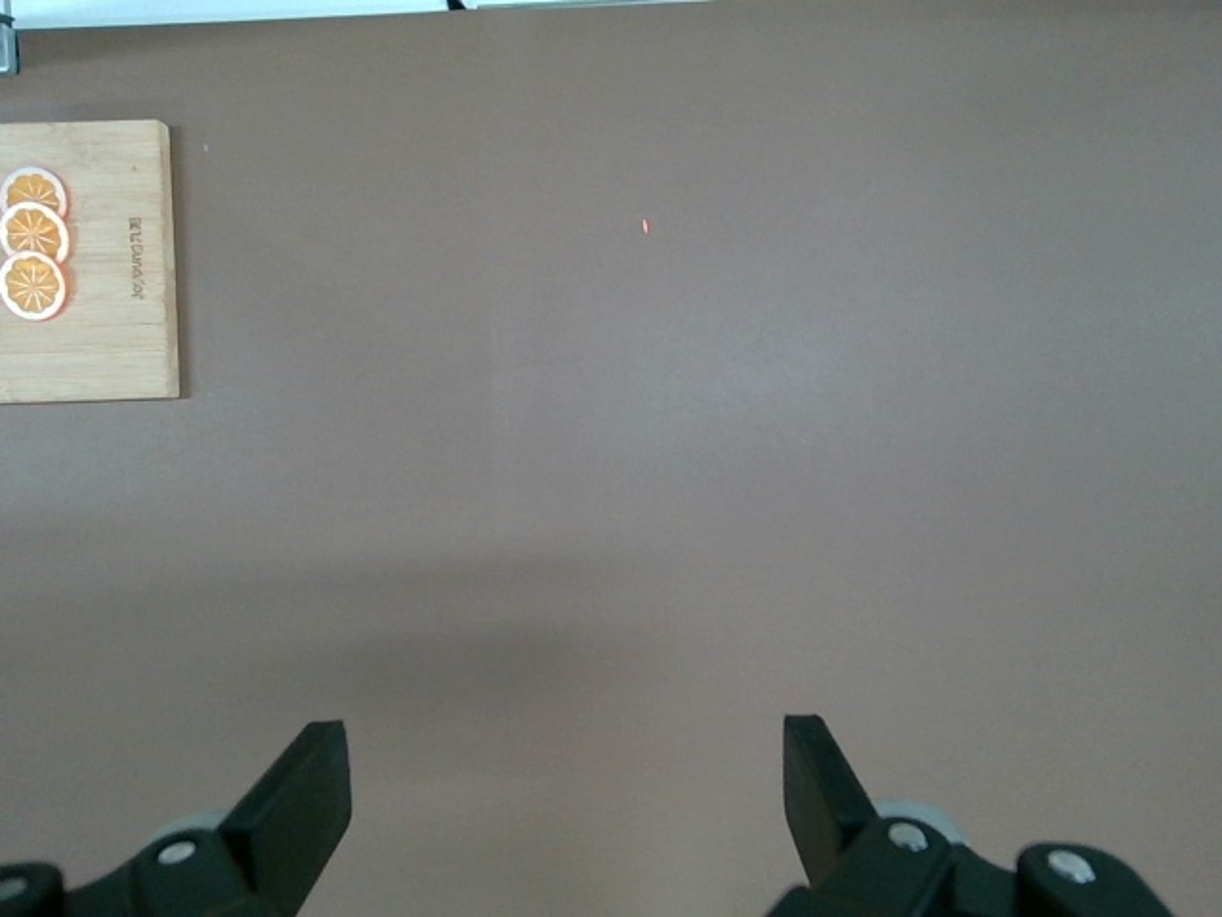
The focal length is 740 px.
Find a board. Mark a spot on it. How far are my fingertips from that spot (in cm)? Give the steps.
Where the fingertips would meet: pixel (567, 730), depth: about 16.4 cm
Board: pixel (107, 348), depth: about 63.6 cm
Ahead = object depth - fingertip depth = 63.6 - 16.4 = 47.2 cm
Right of the fingertips: about -43.0 cm
Down from the fingertips: about -15.8 cm
Straight-line distance = sqrt(ahead^2 + right^2 + down^2) = sqrt(47.2^2 + (-43.0)^2 + (-15.8)^2) = 65.8 cm
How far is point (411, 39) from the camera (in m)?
0.63
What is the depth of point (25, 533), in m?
0.65
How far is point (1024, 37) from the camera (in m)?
0.62
